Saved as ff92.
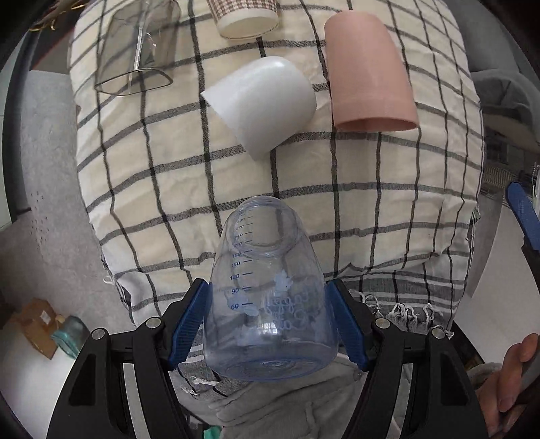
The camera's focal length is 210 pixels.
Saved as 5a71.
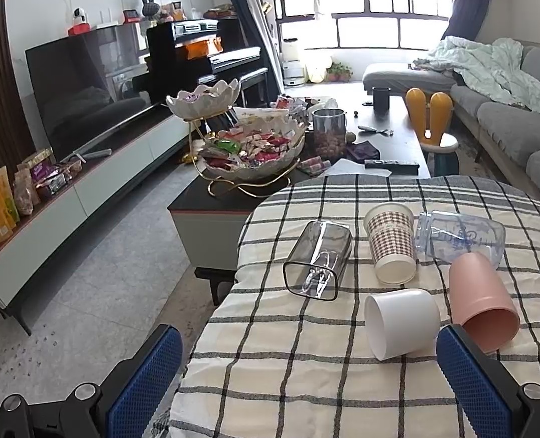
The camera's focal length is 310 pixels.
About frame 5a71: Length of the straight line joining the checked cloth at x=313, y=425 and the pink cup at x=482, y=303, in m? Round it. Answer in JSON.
{"answer_m": 0.20}
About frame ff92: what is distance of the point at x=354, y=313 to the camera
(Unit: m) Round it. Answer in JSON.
{"answer_m": 0.08}
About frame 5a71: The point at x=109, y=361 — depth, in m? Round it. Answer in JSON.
{"answer_m": 0.89}
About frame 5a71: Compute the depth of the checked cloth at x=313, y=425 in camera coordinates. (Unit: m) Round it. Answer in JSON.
{"answer_m": 0.24}
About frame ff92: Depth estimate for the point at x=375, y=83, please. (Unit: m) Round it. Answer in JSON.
{"answer_m": 0.10}
